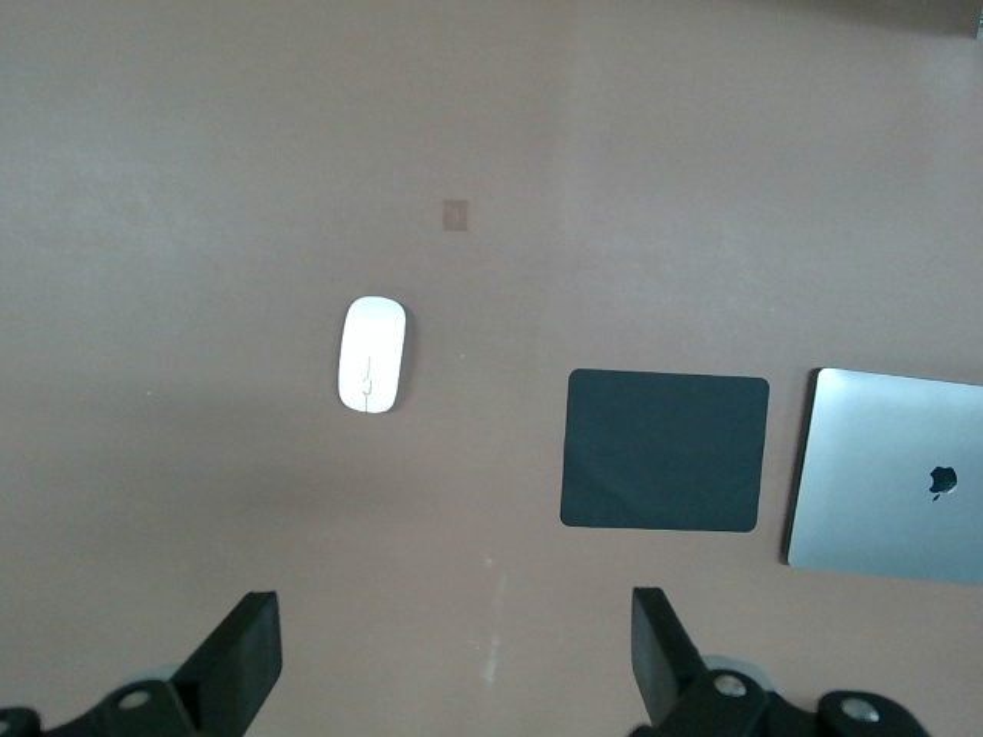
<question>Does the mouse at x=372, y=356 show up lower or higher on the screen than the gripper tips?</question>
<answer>Higher.</answer>
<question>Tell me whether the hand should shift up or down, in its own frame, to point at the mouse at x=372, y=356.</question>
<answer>Up.</answer>
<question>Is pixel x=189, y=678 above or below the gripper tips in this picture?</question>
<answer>Below.</answer>
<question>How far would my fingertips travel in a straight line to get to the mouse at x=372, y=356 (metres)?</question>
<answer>0.435 metres.</answer>
